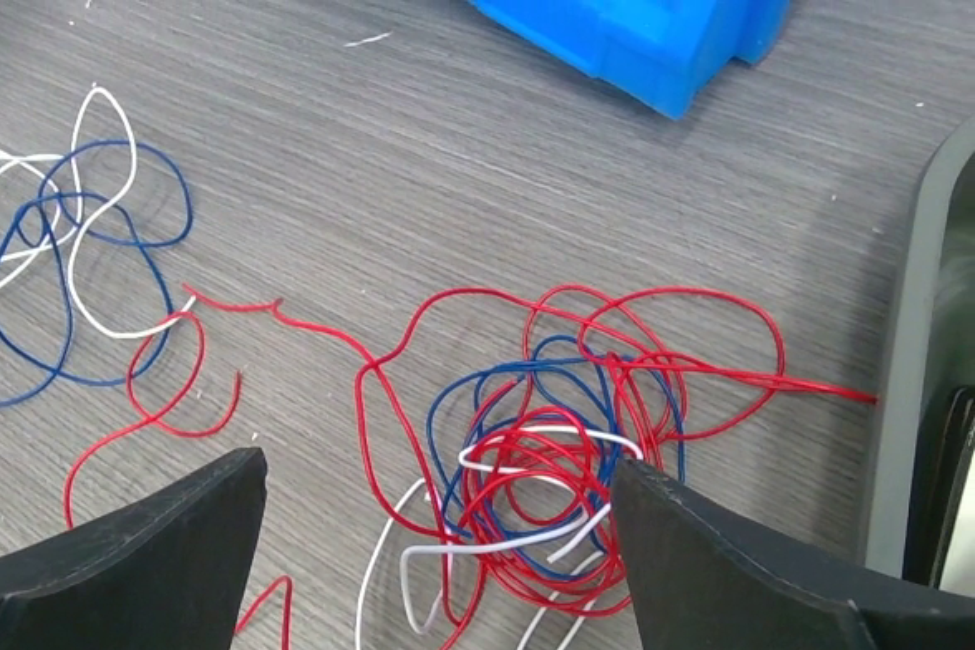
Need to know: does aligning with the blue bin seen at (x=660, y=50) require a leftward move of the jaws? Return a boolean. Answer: False
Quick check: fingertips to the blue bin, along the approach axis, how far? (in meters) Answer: 0.167
